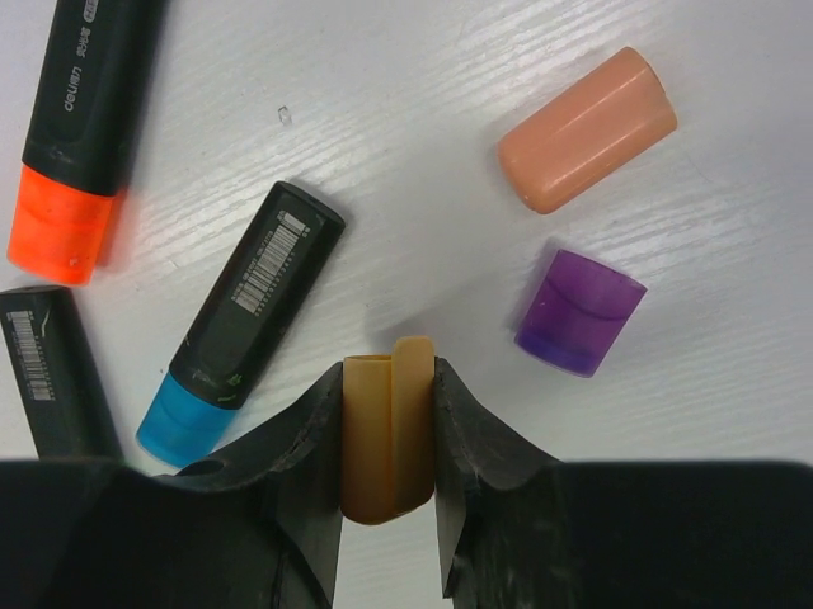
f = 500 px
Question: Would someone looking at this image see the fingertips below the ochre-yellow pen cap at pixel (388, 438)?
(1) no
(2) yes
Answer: 1

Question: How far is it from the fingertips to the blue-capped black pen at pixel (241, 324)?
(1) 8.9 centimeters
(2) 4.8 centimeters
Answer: 2

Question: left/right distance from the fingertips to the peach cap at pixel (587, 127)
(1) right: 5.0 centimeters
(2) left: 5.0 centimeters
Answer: 1

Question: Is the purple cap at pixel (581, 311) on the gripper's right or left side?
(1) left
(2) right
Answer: 2

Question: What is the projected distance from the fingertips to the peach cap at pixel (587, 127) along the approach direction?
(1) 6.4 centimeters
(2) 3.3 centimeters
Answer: 2

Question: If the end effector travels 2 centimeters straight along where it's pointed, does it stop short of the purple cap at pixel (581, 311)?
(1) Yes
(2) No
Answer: 2

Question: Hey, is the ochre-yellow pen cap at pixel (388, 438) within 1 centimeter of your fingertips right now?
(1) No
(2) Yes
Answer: 1

